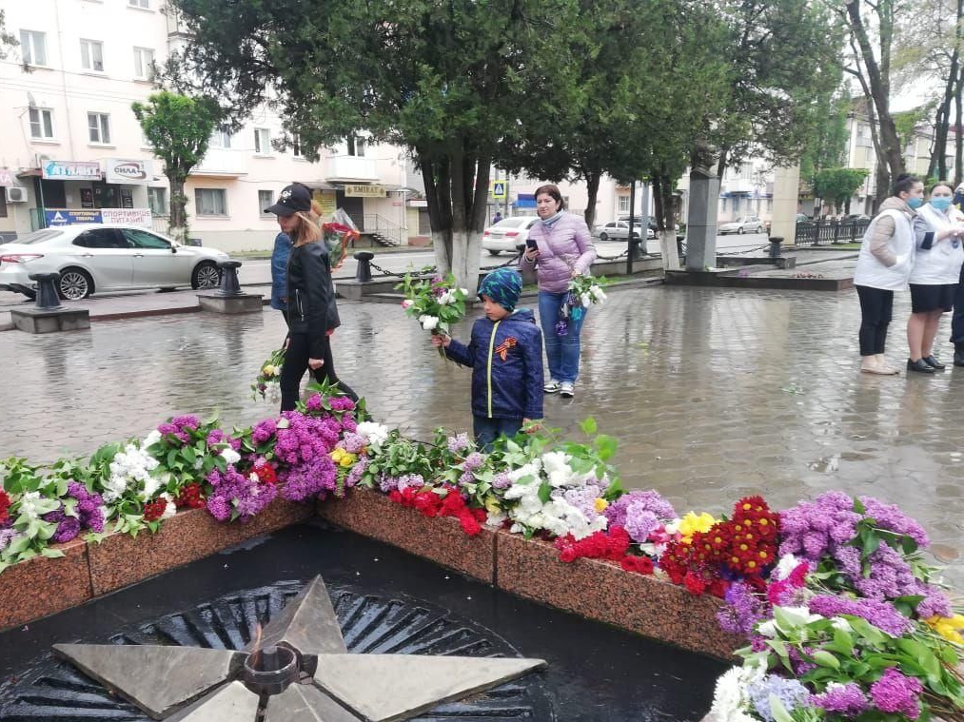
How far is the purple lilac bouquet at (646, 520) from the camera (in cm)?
347.3
